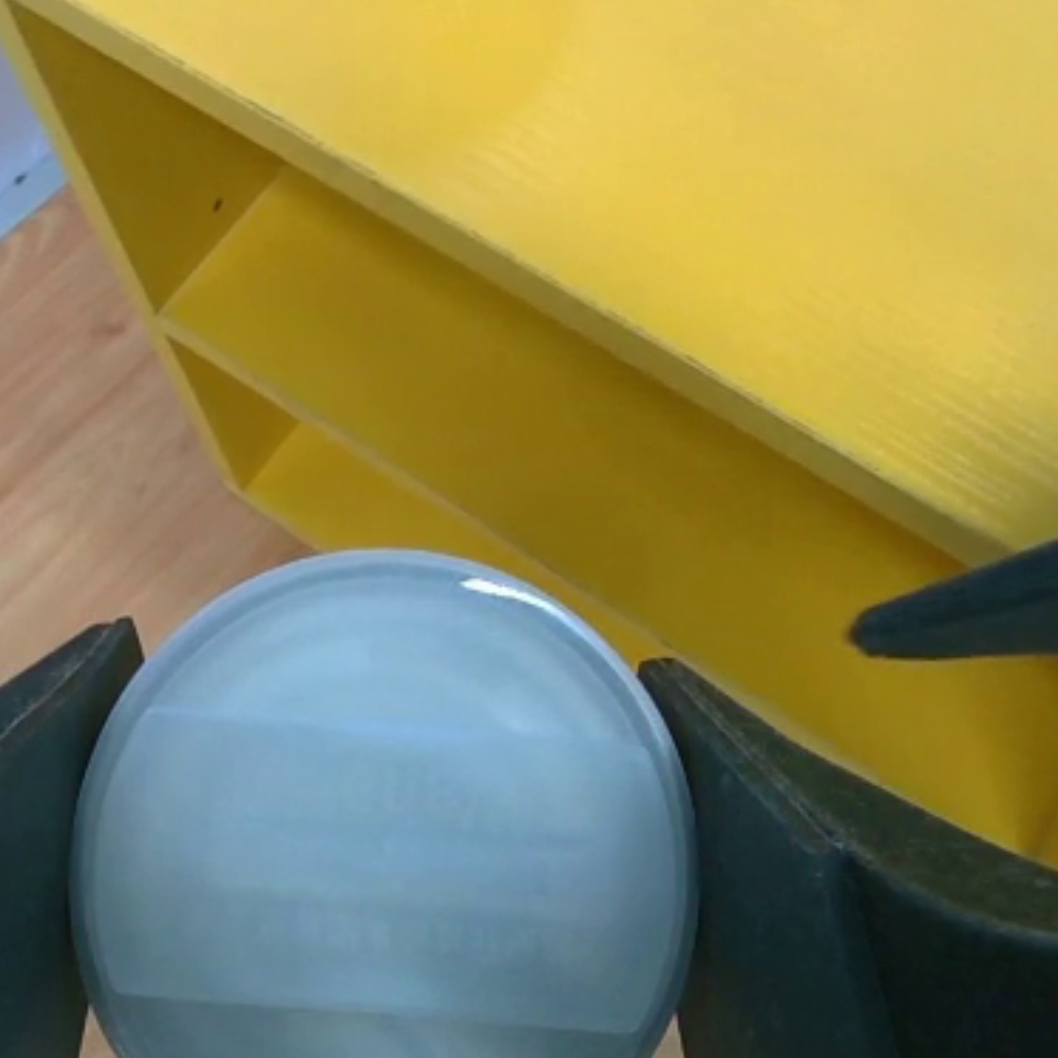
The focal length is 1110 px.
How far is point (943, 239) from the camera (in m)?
0.20
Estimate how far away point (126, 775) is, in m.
0.11
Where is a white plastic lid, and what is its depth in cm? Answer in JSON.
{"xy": [384, 855], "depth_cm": 11.0}
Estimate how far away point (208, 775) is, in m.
0.11
